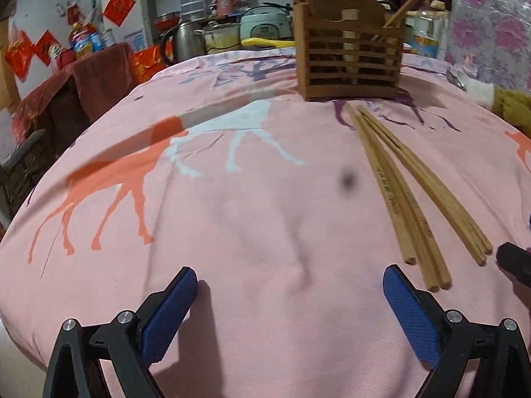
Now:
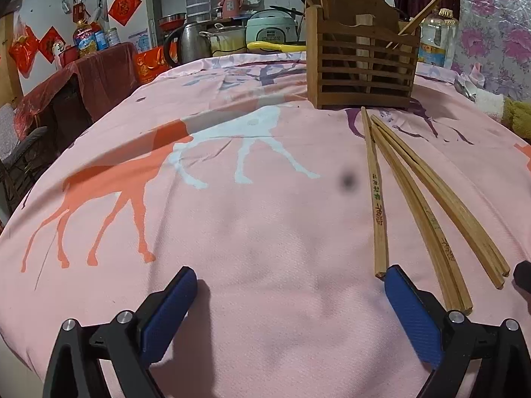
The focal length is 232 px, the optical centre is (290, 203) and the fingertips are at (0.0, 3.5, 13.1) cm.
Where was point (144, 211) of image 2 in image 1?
[143, 200]
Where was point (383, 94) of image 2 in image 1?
[370, 85]
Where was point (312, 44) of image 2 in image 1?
[299, 40]
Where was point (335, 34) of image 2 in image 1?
[320, 29]
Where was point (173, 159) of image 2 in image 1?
[170, 152]
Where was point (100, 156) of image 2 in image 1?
[101, 152]
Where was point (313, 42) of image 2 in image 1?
[300, 38]
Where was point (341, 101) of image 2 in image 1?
[328, 94]
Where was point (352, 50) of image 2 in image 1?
[339, 44]
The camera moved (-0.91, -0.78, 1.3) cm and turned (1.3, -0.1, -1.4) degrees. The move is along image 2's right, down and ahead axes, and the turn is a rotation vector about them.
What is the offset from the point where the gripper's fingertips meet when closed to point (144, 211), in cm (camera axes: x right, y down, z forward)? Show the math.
Match in image 1: (143, 200)
Lens distortion: too large to triangulate
Estimated depth ~ 14.7 cm
Right of the camera ~ -10.9 cm
Down from the camera ~ 0.6 cm
From the fingertips = (right, down, depth) - fingertips = (-10.9, 0.6, 14.7) - (0.0, 3.5, 13.1) = (-10.9, -2.9, 1.6) cm
Between the fingers? no
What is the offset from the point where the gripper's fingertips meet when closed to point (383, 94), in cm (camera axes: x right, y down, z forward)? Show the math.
Match in image 1: (370, 85)
Lens distortion: too large to triangulate
Estimated depth ~ 26.9 cm
Right of the camera ~ 12.5 cm
Down from the camera ~ -14.8 cm
From the fingertips = (right, down, depth) - fingertips = (12.5, -14.8, 26.9) - (0.0, 3.5, 13.1) = (12.5, -18.3, 13.8) cm
Between the fingers? no
